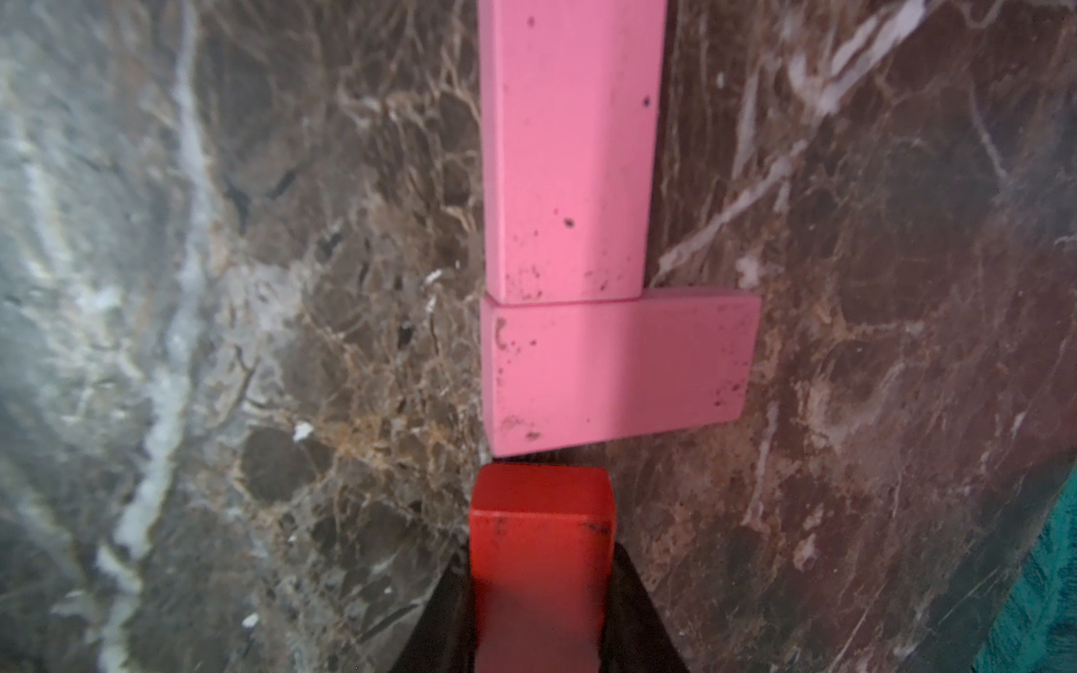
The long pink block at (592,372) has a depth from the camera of 8 cm.
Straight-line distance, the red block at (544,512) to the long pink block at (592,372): 3 cm.
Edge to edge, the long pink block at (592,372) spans 3 cm.
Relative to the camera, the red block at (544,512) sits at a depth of 7 cm.
